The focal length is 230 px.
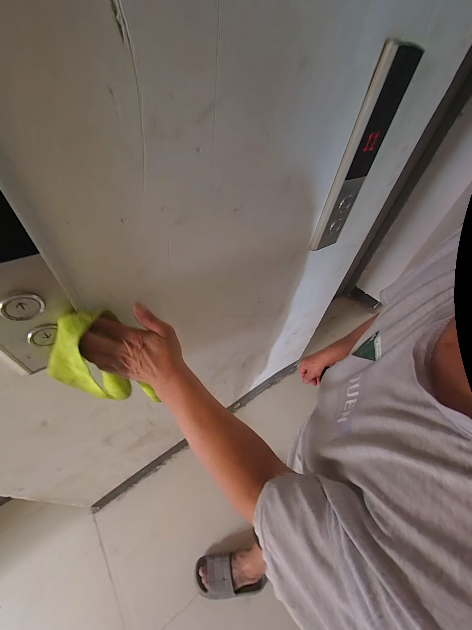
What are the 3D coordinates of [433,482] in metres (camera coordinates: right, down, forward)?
(0.126, 0.107, 0.149)

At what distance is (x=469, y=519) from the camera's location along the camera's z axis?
0.129 meters

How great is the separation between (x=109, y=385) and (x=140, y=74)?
430 millimetres

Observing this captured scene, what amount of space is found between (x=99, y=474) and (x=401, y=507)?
93.7cm

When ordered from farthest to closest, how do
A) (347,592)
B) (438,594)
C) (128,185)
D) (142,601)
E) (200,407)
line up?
1. (142,601)
2. (200,407)
3. (128,185)
4. (347,592)
5. (438,594)

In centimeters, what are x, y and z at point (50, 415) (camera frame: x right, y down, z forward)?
(-36.6, 19.9, 46.1)

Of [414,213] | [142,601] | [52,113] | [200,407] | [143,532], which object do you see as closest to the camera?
[52,113]

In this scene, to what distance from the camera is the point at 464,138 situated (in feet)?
4.062

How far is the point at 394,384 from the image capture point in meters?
0.228

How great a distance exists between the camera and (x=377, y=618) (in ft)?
0.448

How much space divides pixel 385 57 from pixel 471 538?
2.040 ft

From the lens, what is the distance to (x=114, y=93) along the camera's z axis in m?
0.230

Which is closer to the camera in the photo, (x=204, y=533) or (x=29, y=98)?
(x=29, y=98)

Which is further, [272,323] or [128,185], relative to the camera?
[272,323]

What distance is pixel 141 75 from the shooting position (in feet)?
0.759

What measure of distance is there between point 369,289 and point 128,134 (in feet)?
6.748

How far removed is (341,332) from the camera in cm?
182.6

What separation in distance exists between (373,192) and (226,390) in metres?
0.890

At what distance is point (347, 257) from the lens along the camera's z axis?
2.874 feet

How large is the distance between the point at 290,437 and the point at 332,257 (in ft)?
3.189

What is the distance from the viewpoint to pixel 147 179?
29.8cm

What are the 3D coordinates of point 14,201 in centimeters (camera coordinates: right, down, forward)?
(-21.0, -10.7, 22.2)
